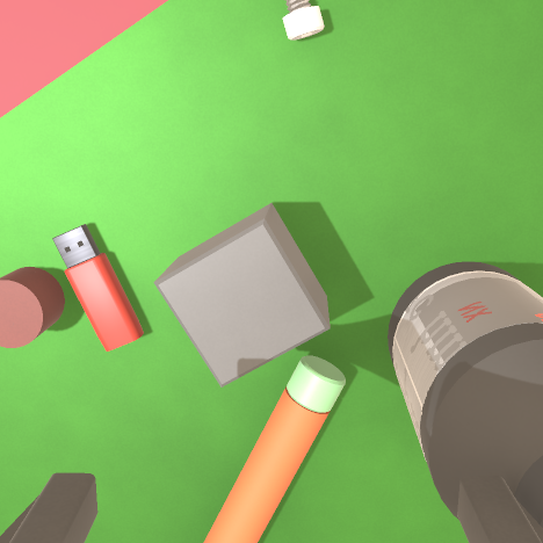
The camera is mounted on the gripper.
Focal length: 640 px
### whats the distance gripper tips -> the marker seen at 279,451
Around 0.098 meters

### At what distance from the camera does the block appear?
Around 0.194 meters

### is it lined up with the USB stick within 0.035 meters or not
Nope

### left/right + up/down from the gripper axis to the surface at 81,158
Left by 0.070 meters, then up by 0.062 meters

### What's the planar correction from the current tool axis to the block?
Left by 0.010 meters, then up by 0.023 meters

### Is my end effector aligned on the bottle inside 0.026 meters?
Nope

